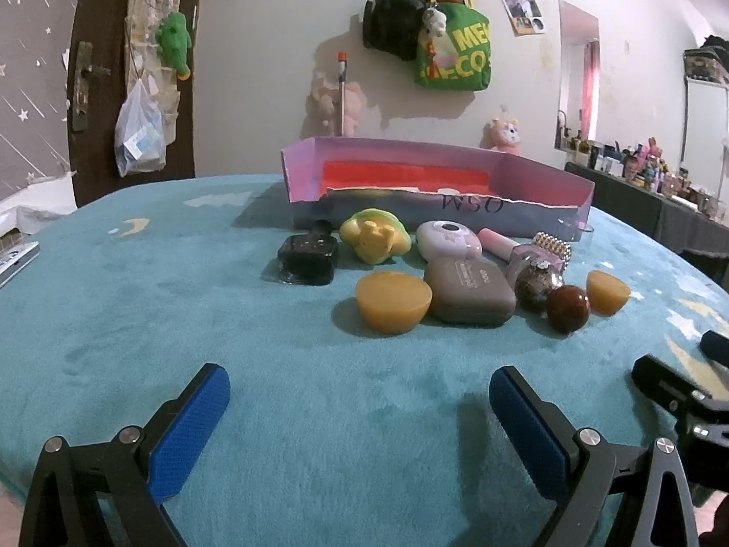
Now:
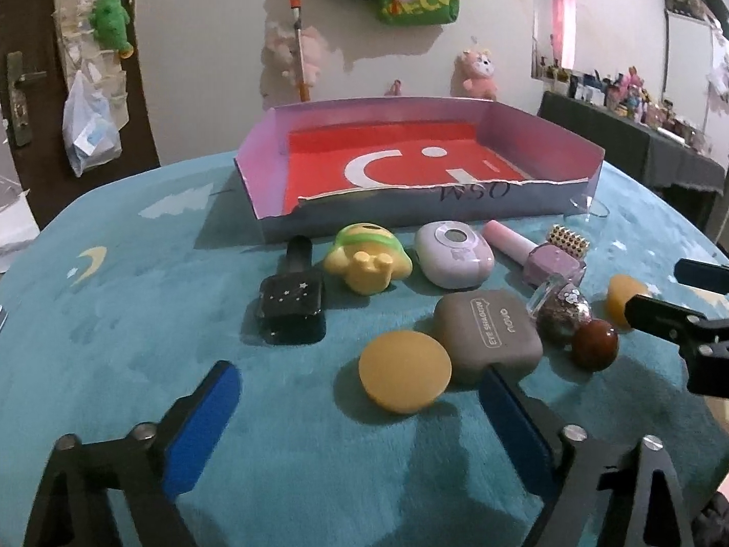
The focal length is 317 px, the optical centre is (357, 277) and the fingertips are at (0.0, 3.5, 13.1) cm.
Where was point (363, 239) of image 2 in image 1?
[373, 214]
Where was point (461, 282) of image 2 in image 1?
[450, 258]
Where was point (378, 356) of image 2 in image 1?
[371, 282]
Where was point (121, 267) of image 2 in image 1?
[161, 232]
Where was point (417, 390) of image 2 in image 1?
[400, 303]
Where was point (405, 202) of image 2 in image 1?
[413, 208]
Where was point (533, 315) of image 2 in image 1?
[510, 281]
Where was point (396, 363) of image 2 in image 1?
[385, 287]
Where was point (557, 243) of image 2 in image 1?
[540, 244]
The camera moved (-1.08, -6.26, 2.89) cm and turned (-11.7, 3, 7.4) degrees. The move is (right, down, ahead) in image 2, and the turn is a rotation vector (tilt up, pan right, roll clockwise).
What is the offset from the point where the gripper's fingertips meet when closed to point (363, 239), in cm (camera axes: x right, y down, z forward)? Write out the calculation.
Same point in image 1: (373, 214)
Lens distortion: small
Without the rotation = (373, 214) rotated by (11.7, -3, -7.4) degrees = (344, 142)
Disparity in y = 142 - 239 = -97 px
Pixels from centre = 142 - 277 = -135 px
Depth = (focal length * move down - pixels from centre * move ahead) / disparity = (317 * (-6.26) - (-135) * 2.89) / (-97) = (-1984.42 - (-390.15)) / (-97) = -1594.27 / (-97) = 16.4 cm
Right of the camera = (x - centre x) * depth / focal length = (363 - 357) * 16.4 / 317 = 0.3 cm
Down from the camera = (y - centre y) * depth / focal length = (239 - 277) * 16.4 / 317 = -2.0 cm
From the fingertips = (right, down, depth) - fingertips = (0.3, -2.0, 16.4) - (0.0, 3.5, 13.1) = (0.3, -5.5, 3.3) cm
Between the fingers? no
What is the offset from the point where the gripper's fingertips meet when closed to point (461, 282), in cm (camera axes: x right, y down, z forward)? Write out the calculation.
Same point in image 1: (450, 258)
Lens distortion: small
Without the rotation = (450, 258) rotated by (11.7, -3, -7.4) degrees = (428, 181)
Disparity in y = 181 - 282 = -101 px
Pixels from centre = 181 - 277 = -96 px
Depth = (focal length * move down - pixels from centre * move ahead) / disparity = (317 * (-6.26) - (-96) * 2.89) / (-101) = (-1984.42 - (-277.44)) / (-101) = -1706.98 / (-101) = 16.9 cm
Right of the camera ~ 5.7 cm
Down from the camera ~ 0.3 cm
From the fingertips = (right, down, depth) - fingertips = (5.7, 0.3, 16.9) - (0.0, 3.5, 13.1) = (5.7, -3.2, 3.8) cm
Between the fingers? no
